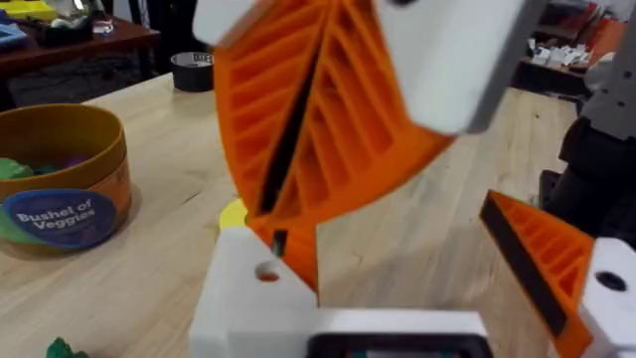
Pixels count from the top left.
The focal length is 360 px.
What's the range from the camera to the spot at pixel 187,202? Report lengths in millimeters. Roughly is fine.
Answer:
425 millimeters
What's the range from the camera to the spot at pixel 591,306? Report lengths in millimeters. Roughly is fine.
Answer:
131 millimeters
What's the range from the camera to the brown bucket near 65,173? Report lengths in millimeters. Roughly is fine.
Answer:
294 millimeters
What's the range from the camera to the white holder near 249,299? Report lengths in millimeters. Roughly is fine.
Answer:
99 millimeters
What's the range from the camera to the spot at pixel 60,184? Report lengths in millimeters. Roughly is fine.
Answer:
296 millimeters
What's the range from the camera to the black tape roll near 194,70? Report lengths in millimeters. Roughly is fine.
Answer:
653 millimeters
